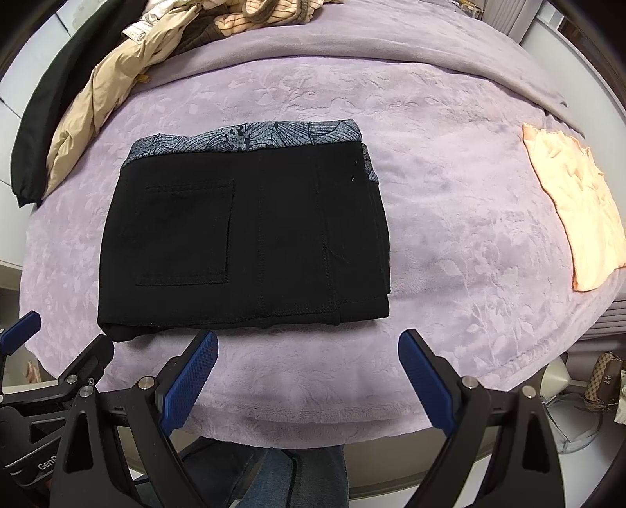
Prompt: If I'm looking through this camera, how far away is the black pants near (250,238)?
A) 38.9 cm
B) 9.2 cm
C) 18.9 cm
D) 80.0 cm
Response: C

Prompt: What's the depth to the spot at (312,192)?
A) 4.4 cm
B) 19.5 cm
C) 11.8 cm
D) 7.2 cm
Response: B

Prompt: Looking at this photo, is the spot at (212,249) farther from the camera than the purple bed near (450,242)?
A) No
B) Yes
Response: A

